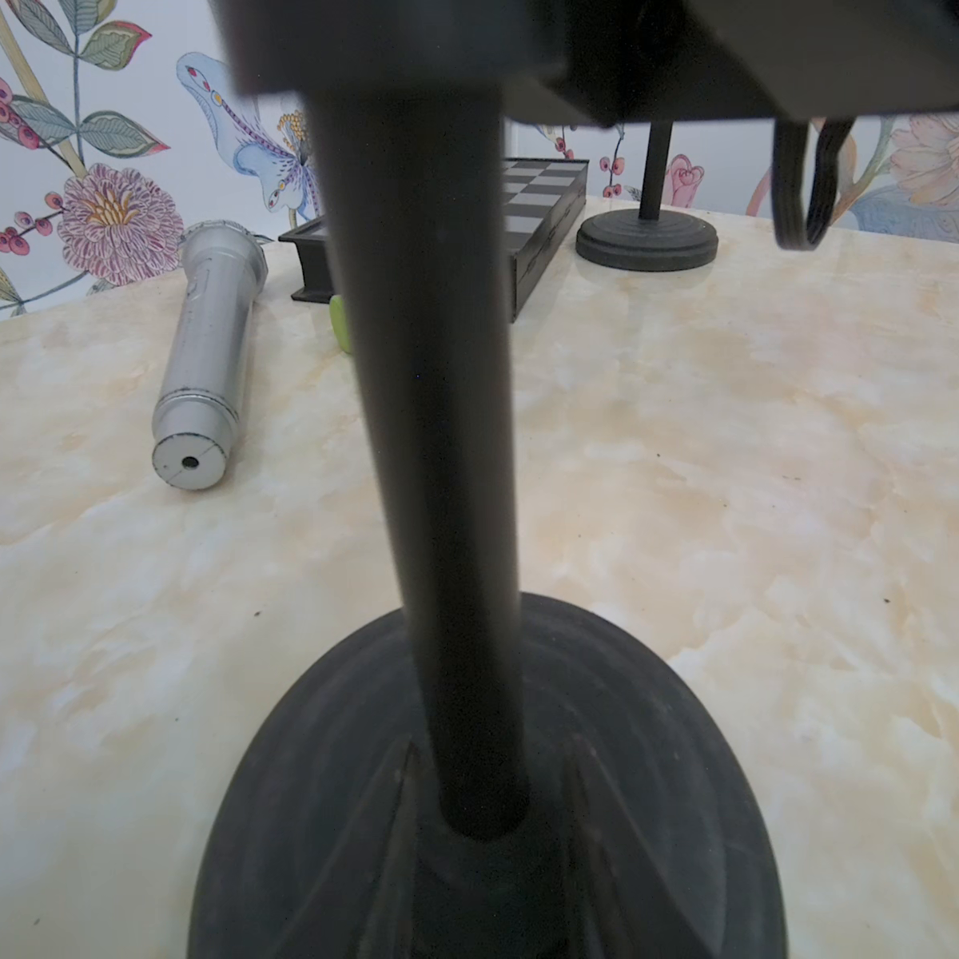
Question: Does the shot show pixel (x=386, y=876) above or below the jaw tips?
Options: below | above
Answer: below

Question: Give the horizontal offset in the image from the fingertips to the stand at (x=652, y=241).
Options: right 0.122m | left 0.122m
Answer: right 0.122m

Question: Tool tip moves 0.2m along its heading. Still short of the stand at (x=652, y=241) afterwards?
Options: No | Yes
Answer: Yes

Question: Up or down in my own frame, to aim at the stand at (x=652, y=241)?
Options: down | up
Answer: up

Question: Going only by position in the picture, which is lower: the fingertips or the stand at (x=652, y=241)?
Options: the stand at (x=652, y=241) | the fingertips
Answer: the fingertips

